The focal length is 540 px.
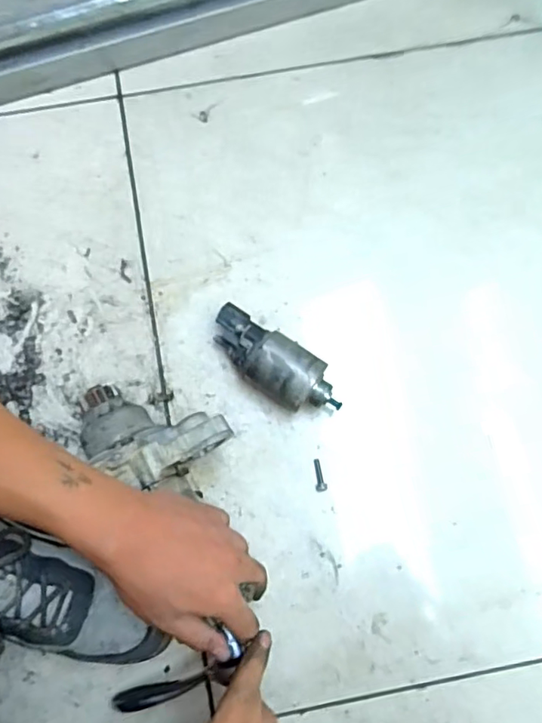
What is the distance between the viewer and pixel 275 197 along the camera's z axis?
21.66 inches

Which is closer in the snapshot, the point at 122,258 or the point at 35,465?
the point at 35,465

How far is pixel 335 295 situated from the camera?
1.745 ft

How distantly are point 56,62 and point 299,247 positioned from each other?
0.31 metres

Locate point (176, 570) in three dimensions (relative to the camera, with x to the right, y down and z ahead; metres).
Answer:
(-0.062, 0.137, 0.356)

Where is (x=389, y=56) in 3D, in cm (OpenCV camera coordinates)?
(12.9, -33.0, 58.9)

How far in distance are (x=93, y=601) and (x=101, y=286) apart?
0.929 feet

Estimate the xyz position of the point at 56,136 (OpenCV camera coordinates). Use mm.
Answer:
(-222, -233, 564)

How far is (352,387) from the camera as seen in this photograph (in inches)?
20.41

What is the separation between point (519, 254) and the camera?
535mm

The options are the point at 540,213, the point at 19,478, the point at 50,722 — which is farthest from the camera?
the point at 540,213

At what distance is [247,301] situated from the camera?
531 mm

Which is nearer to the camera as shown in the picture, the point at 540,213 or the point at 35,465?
the point at 35,465

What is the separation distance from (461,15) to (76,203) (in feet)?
1.52

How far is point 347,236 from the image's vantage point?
0.55m

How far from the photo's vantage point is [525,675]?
45.8 cm

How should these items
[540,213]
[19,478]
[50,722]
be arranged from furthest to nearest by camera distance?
[540,213] > [50,722] > [19,478]

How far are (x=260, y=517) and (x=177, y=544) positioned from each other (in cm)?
13.6

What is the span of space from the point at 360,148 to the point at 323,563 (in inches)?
16.20

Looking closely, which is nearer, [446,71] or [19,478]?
[19,478]

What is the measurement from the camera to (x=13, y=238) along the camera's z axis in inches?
21.31

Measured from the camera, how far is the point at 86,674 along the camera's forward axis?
0.46 meters

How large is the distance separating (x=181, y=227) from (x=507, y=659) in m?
0.49
